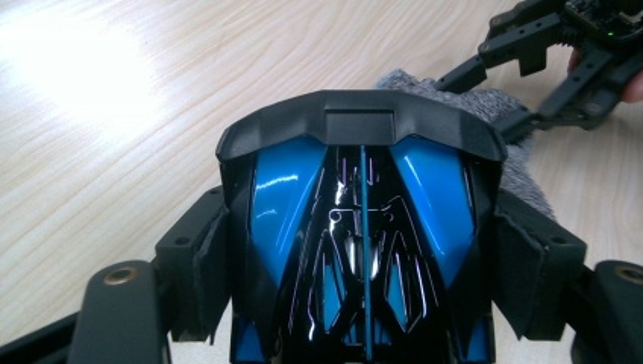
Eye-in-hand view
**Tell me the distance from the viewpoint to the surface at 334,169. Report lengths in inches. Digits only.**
2.9

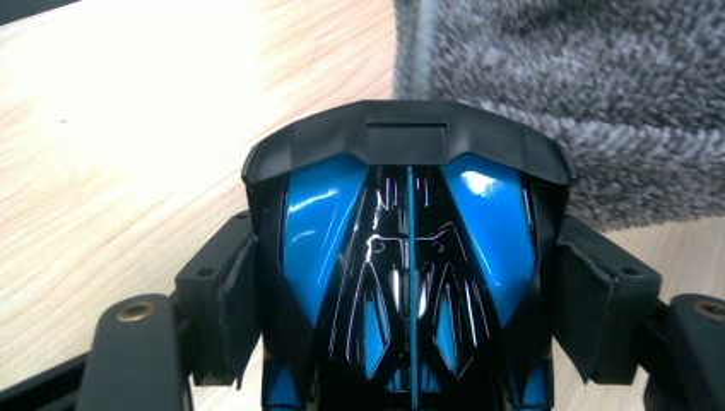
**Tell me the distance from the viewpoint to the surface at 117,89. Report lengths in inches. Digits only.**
10.1

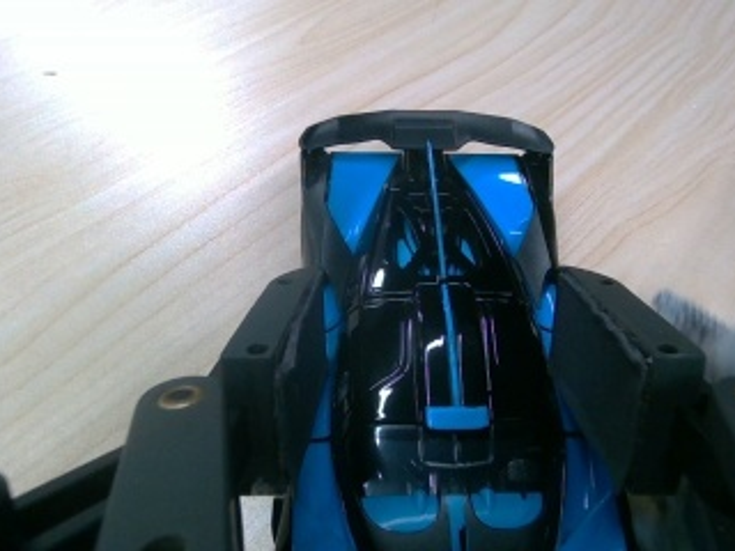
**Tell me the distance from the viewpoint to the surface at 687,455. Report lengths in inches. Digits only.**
2.5

